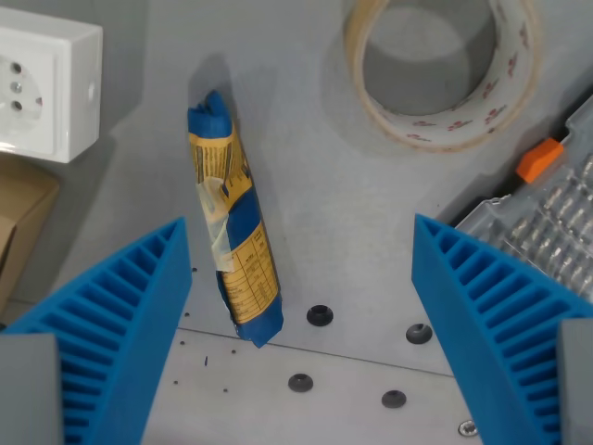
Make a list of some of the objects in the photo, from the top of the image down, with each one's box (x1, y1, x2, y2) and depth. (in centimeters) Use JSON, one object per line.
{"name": "tape roll", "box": [345, 0, 541, 152], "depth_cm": 27.8}
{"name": "white power socket", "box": [0, 7, 103, 162], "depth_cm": 26.1}
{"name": "blue and yellow packet", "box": [188, 91, 284, 348], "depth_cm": 33.1}
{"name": "clear plastic case", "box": [458, 97, 593, 302], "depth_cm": 33.0}
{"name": "brown cardboard box", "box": [0, 154, 59, 312], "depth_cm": 30.5}

